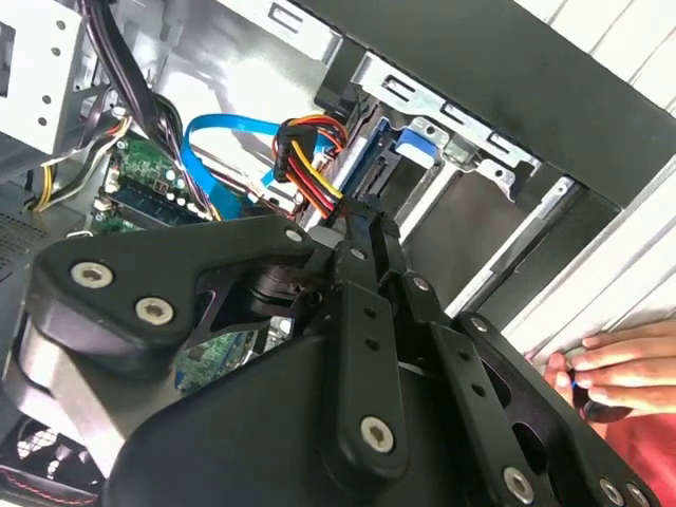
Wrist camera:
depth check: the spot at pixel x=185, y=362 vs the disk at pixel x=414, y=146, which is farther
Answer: the spot at pixel x=185, y=362
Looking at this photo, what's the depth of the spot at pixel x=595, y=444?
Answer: around 9.1 cm
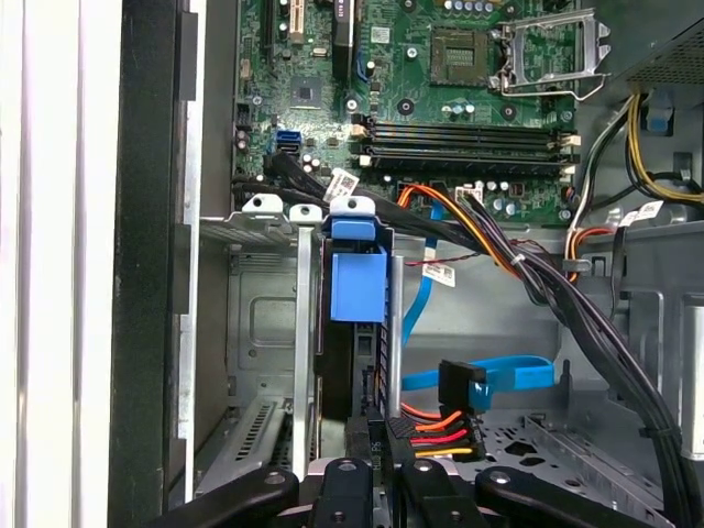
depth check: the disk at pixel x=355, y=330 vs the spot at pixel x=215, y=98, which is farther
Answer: the spot at pixel x=215, y=98
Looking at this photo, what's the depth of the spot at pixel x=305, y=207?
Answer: around 16.8 cm
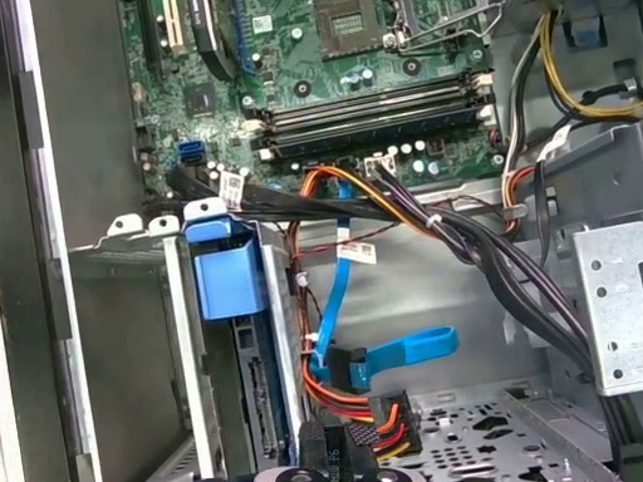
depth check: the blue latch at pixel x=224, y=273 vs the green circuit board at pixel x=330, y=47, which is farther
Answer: the green circuit board
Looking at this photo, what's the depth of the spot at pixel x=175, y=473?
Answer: around 24.0 cm
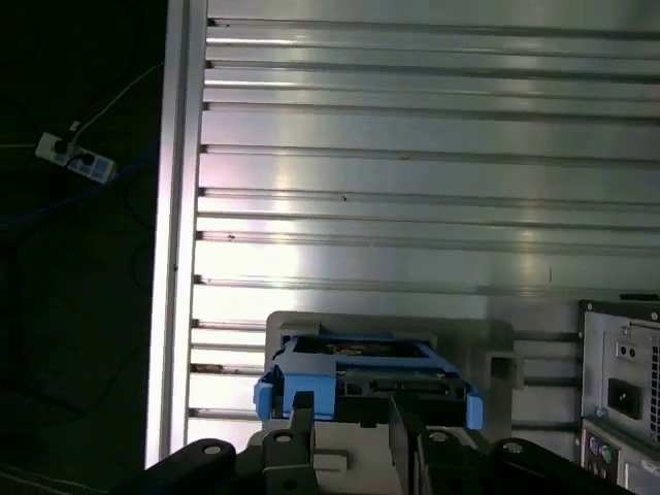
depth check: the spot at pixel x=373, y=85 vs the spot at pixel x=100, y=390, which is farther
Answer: the spot at pixel x=100, y=390
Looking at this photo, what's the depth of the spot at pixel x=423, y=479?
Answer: around 9.9 cm
